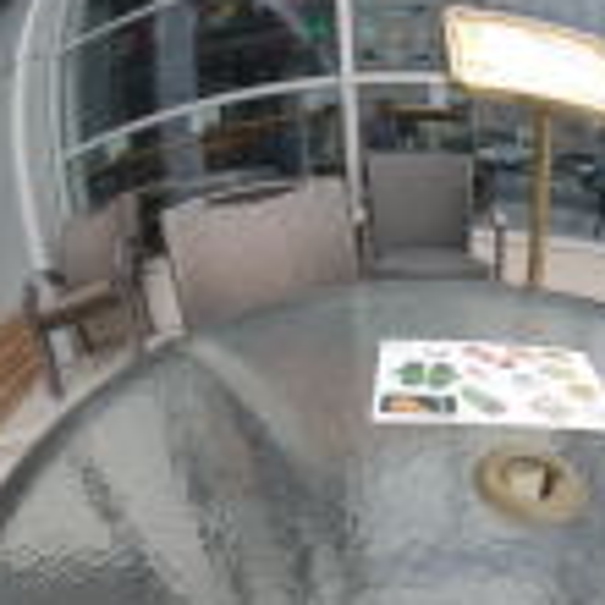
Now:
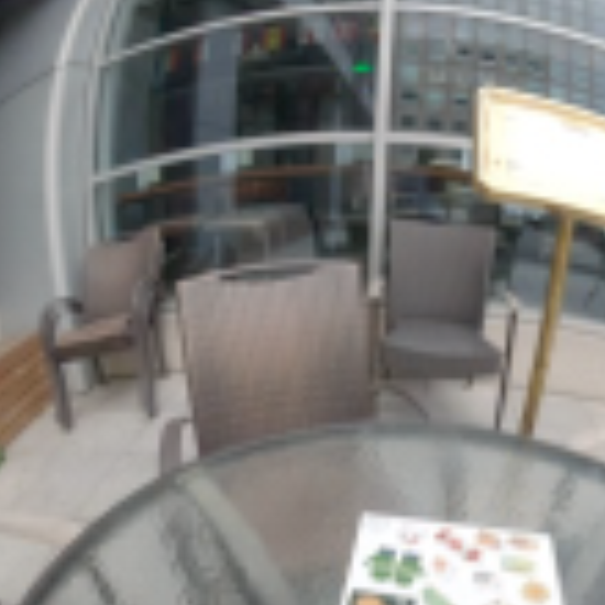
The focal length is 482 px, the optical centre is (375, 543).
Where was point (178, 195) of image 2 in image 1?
[148, 162]
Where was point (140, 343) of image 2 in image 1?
[125, 302]
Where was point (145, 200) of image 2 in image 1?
[116, 171]
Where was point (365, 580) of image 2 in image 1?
[395, 386]
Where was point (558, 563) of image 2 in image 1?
[597, 373]
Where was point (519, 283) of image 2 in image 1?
[502, 208]
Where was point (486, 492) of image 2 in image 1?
[508, 323]
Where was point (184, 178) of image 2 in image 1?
[152, 144]
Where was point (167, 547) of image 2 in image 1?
[169, 394]
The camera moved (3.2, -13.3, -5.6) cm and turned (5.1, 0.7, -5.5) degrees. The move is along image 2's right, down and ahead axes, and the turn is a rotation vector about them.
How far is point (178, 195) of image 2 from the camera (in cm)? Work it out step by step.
Same point in image 1: (148, 162)
Lens distortion: too large to triangulate
Depth by eye ≈ 217.6 cm
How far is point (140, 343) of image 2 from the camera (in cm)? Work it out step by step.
Same point in image 1: (125, 302)
Lens distortion: too large to triangulate
Depth by eye ≈ 201.8 cm
